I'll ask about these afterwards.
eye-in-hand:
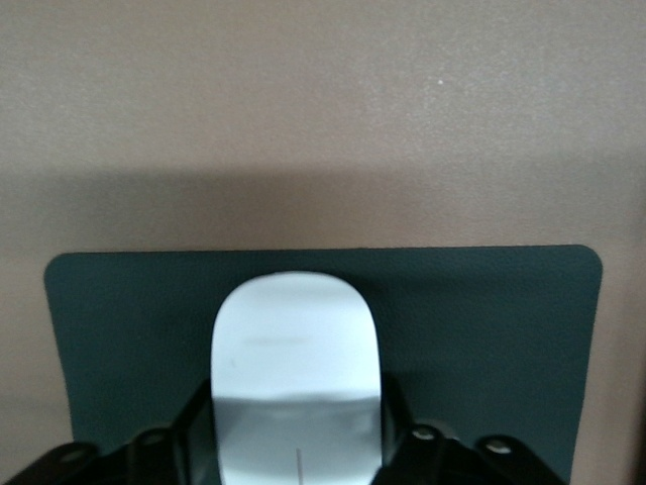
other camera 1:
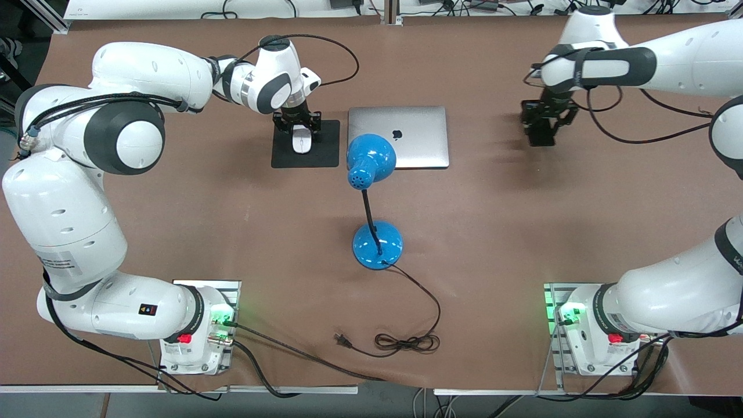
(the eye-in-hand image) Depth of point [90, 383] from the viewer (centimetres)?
Maybe 15.5 centimetres.
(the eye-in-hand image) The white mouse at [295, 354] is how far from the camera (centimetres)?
The camera is 13.7 centimetres from the white mouse at [295, 354].
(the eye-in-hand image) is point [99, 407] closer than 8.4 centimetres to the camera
nope
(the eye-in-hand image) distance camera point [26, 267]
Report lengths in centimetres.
It's roughly 14.4 centimetres from the lens.
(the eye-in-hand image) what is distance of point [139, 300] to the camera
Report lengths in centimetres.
It's roughly 14.7 centimetres from the lens.
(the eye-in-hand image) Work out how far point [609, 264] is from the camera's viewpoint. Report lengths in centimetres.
About 14.3 centimetres from the camera.
